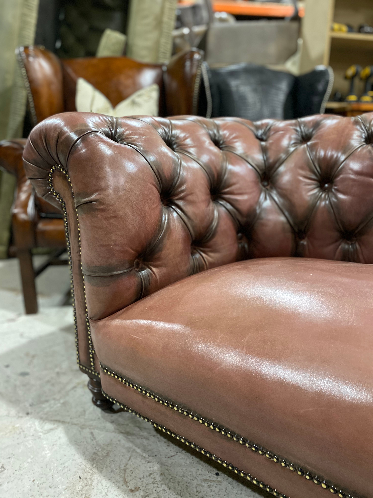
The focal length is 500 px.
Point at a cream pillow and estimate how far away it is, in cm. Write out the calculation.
Pixel: (124, 107)
Endpoints: (75, 98), (158, 104)
Span in the image = √((158 − 75)² + (104 − 98)²) = 83 px
Real span ≈ 41.0 cm
Depth = focal length × real span / span in the image = 500 × 41.0 / 83 = 247.0 cm
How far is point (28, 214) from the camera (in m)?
2.173
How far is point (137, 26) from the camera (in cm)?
284.4
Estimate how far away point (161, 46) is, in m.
2.836
